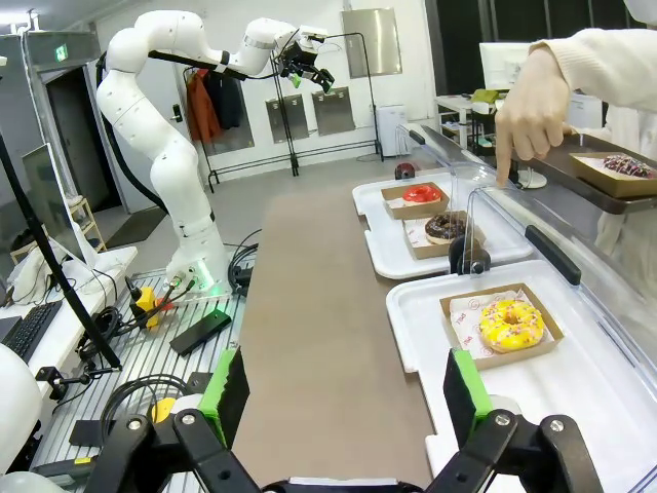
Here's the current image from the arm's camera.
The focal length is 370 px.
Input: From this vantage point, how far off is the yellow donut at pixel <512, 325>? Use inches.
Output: I'd estimate 17.8 inches.
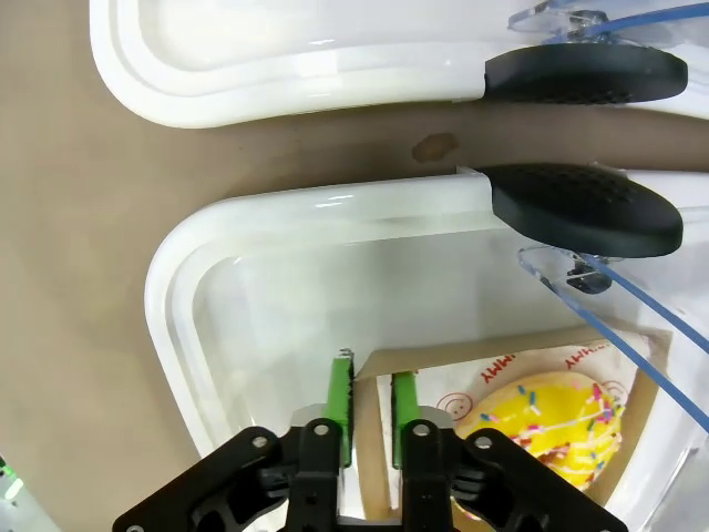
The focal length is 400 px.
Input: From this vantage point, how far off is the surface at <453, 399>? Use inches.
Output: I'd estimate 7.1 inches.
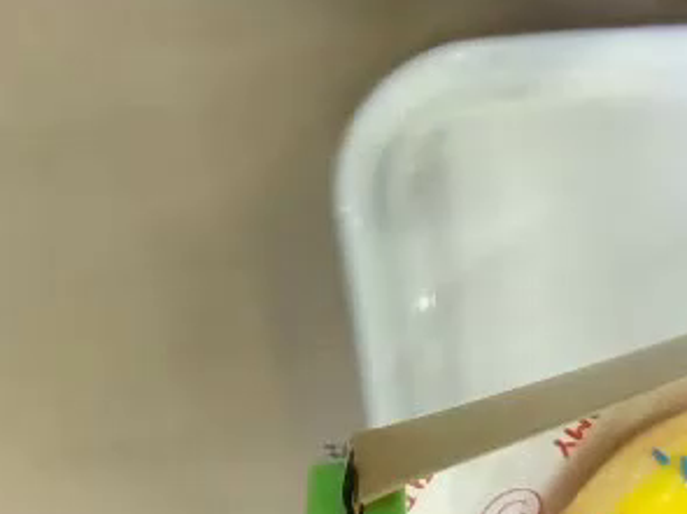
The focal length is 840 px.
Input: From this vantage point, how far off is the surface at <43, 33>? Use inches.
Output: I'd estimate 9.9 inches.
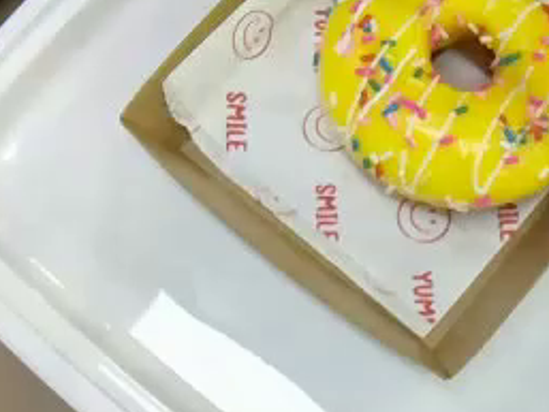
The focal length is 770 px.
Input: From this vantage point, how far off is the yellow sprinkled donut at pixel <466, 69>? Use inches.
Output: I'd estimate 9.9 inches.
